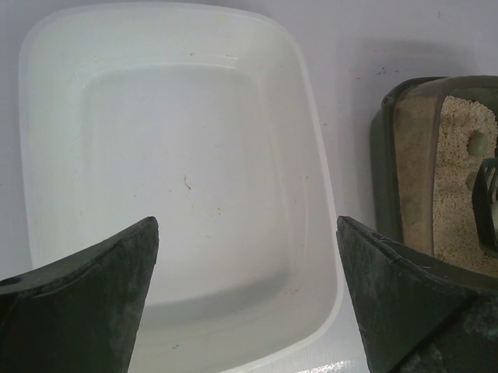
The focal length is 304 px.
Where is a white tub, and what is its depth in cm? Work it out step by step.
Pixel: (315, 155)
Opposite edges: (26, 204), (327, 171)
Apparent size = sqrt((327 - 26)^2 + (204 - 171)^2) = 303 px
Actual size: about 31.1 cm
Distance = focal length * actual size / apparent size = 304 * 31.1 / 303 = 31.2 cm
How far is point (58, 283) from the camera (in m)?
0.074
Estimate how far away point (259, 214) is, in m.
0.376
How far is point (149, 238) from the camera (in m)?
0.136
